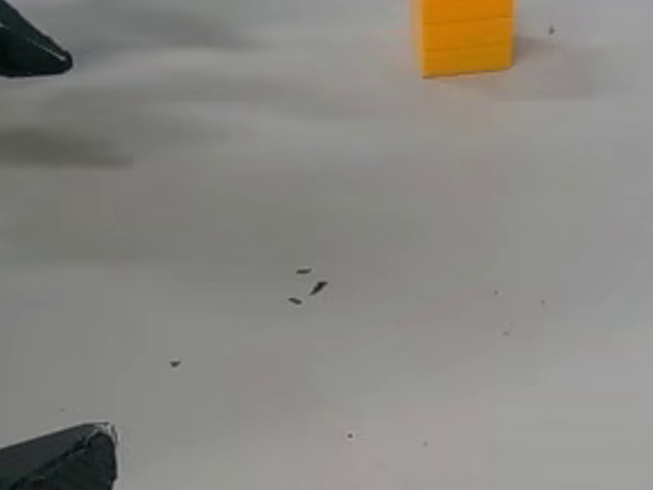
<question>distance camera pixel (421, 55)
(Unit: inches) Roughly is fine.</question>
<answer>approximately 12 inches</answer>
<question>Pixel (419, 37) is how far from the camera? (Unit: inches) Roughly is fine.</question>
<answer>approximately 12 inches</answer>
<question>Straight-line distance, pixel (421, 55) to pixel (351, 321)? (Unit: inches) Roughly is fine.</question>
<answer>approximately 5 inches</answer>
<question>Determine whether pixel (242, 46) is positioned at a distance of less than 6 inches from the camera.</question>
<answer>no</answer>
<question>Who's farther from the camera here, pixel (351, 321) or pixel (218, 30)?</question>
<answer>pixel (218, 30)</answer>
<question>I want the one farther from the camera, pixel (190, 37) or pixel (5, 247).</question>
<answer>pixel (190, 37)</answer>
